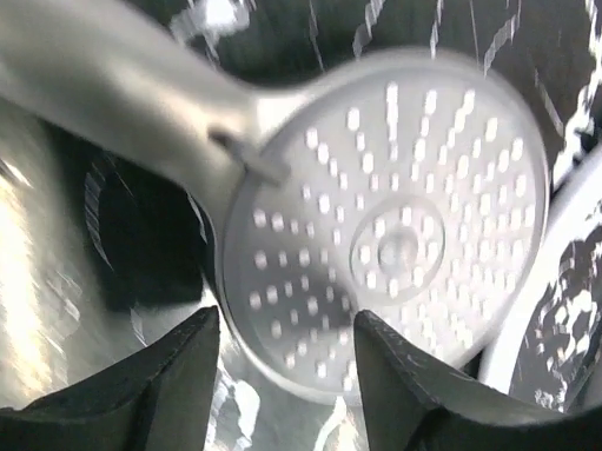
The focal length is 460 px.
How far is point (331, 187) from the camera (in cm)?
13.3
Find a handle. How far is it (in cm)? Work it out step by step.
Location: (39, 37)
Edges: (52, 121), (117, 0)
Size in the image = √((117 − 52)² + (121 − 0)²) = 137 px
Actual size ≈ 3.5 cm
Distance from the camera = focal length × actual size / size in the image = 460 × 3.5 / 137 = 11.8 cm
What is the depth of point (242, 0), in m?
0.129
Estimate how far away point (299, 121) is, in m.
0.126
